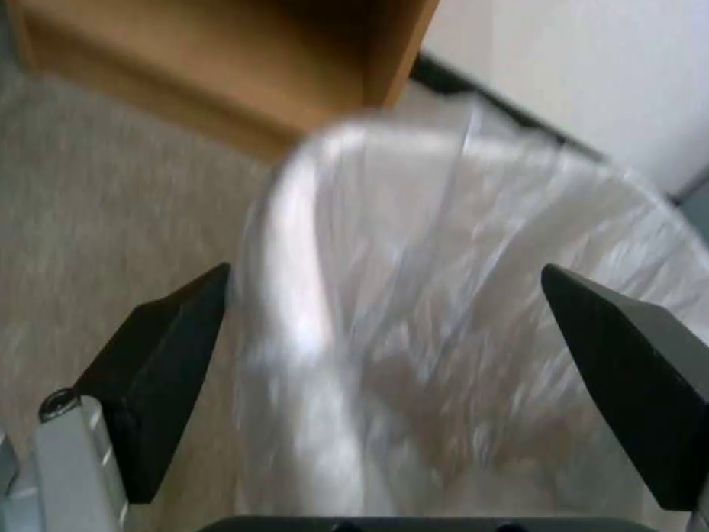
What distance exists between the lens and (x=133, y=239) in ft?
1.225

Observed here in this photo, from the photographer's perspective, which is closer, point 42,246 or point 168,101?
point 42,246

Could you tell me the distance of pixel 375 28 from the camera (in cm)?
51.4

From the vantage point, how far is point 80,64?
0.402 metres

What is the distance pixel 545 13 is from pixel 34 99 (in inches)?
30.64

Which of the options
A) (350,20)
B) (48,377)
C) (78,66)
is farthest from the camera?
(350,20)

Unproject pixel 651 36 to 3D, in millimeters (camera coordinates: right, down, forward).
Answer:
(560, -326, 698)

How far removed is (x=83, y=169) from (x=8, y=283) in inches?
4.34

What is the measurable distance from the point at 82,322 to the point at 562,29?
82.2 centimetres

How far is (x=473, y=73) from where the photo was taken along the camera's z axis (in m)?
0.750

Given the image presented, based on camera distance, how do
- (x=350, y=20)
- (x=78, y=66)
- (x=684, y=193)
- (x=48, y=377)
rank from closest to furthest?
(x=48, y=377) < (x=78, y=66) < (x=350, y=20) < (x=684, y=193)

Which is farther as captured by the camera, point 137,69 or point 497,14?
point 497,14

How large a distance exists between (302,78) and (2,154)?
1.050 feet

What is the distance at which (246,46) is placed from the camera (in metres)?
0.473

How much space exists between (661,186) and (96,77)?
1.149 meters

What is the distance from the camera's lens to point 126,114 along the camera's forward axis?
0.427 m

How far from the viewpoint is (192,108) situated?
1.418 feet

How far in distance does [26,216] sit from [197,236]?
5.87 inches

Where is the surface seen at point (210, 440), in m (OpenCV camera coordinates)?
(-0.136, 0.123, 0.347)

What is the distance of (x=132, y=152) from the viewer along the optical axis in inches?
16.17

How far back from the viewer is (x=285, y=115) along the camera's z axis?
443 millimetres

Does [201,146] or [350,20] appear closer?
[201,146]

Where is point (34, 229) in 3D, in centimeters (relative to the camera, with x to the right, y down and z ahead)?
(-29.7, -2.6, 33.8)
